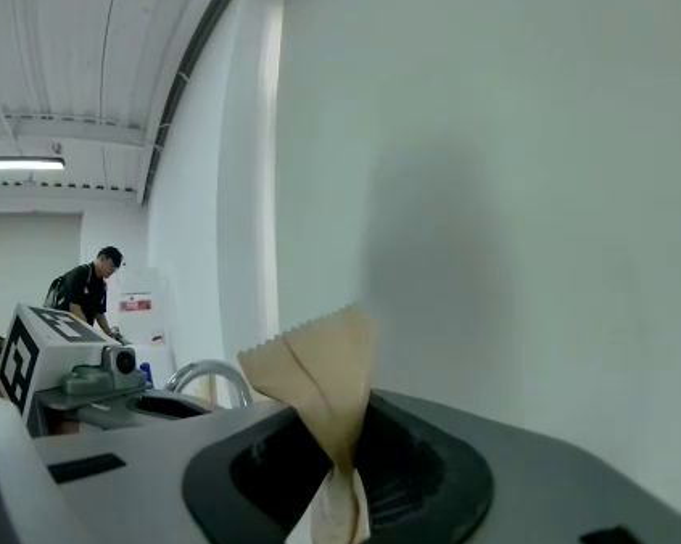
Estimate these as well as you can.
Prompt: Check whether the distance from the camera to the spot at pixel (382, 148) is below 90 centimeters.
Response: yep

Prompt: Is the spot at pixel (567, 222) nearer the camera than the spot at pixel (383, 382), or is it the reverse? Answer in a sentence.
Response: Between the spot at pixel (567, 222) and the spot at pixel (383, 382), the one closer to the camera is the spot at pixel (567, 222).

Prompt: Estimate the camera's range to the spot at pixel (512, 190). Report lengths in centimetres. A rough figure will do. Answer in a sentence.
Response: The spot at pixel (512, 190) appears at a camera distance of 27 centimeters.

